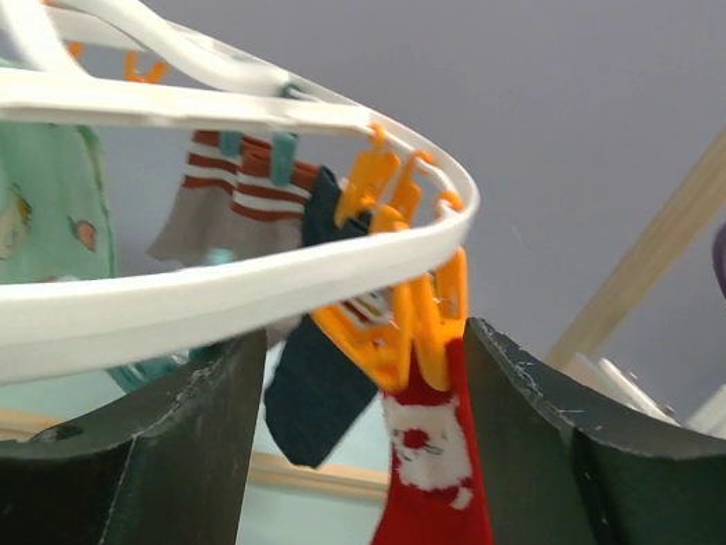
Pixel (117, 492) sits 0.06 meters from the camera.
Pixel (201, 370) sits 0.11 meters from the camera.
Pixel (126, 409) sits 0.09 meters from the camera.
